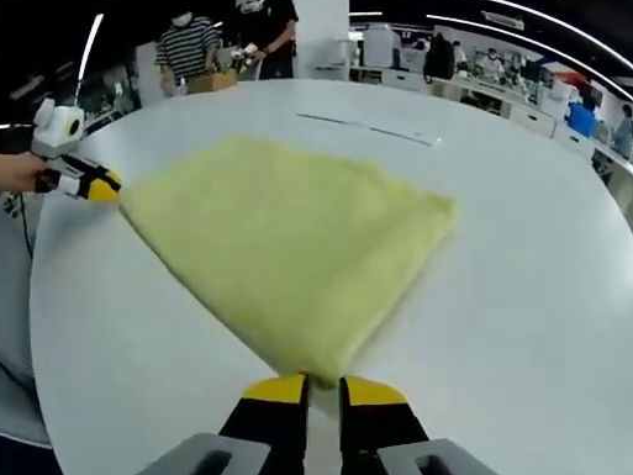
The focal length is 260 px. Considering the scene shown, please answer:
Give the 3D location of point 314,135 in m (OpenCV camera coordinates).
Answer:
(-0.004, -0.164, 0.396)

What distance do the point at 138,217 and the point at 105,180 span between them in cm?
10.7

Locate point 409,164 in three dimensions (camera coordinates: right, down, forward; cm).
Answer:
(11.6, -9.3, 30.6)

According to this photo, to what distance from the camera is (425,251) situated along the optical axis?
17.5cm

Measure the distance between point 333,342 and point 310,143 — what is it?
1.010ft

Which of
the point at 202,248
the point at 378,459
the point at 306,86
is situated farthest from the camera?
the point at 306,86

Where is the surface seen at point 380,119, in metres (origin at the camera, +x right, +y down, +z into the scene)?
(0.125, -0.236, 0.470)

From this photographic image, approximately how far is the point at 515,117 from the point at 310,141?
202.9cm

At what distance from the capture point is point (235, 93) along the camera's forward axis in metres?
0.886

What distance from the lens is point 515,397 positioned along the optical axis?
89 mm

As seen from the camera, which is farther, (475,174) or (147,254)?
(475,174)

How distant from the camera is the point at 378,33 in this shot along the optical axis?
5.838 ft

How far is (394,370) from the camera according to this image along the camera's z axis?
11.4 centimetres

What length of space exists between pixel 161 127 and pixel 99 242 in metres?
0.533

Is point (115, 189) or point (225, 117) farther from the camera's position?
point (225, 117)

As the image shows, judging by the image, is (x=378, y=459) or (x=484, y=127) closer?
(x=378, y=459)

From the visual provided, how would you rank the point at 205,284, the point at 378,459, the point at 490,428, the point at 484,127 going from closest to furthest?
1. the point at 378,459
2. the point at 490,428
3. the point at 205,284
4. the point at 484,127

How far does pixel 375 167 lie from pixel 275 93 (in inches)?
26.69

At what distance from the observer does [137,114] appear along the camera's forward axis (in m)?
1.007

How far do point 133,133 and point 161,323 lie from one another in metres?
0.776

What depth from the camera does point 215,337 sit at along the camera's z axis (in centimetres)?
13.4

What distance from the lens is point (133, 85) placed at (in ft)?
12.071

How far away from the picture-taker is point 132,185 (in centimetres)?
28.9
